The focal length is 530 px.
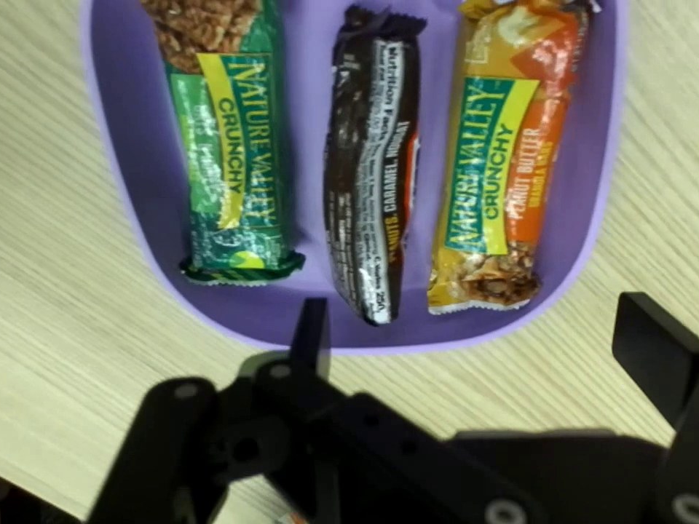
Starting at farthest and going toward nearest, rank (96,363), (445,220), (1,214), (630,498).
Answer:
(96,363) → (1,214) → (445,220) → (630,498)

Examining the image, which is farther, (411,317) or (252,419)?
(411,317)

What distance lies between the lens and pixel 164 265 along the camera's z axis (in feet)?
0.74

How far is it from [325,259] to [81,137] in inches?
4.62

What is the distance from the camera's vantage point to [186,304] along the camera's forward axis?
0.23 m

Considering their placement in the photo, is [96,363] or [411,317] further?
[96,363]

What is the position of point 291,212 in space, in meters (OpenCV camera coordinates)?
(-0.024, -0.021, 0.227)

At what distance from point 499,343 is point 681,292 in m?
0.09

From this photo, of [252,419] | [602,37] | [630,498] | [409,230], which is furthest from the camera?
[409,230]

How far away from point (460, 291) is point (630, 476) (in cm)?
14.7

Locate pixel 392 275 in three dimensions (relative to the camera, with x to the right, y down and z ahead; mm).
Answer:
(18, 6, 218)

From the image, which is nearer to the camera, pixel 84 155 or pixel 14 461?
pixel 84 155

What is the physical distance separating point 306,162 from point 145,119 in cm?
6.5

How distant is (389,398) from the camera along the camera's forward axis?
0.946 ft

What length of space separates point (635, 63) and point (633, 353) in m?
0.12

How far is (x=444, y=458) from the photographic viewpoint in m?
0.08

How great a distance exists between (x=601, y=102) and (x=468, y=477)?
0.500 ft

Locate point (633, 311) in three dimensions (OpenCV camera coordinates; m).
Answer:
(0.078, 0.014, 0.143)

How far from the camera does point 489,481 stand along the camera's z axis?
74 mm

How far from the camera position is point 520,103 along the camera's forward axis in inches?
7.00

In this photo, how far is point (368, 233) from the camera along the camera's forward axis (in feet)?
0.68

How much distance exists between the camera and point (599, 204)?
191 millimetres

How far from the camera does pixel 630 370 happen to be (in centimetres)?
14.6
